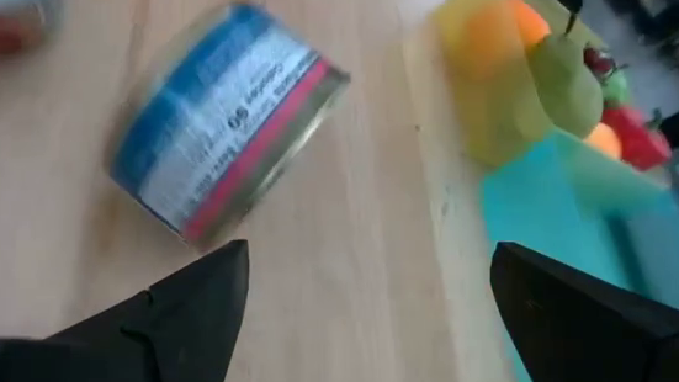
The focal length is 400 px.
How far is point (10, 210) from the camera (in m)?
0.13
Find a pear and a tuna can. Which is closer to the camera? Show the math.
Pear: at (568, 86), depth ≈ 27.7 cm
Tuna can: at (226, 106), depth ≈ 11.6 cm
Compare the depths: 11.6 < 27.7
Answer: tuna can
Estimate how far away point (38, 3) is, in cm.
13.4
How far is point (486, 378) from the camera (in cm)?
24.3
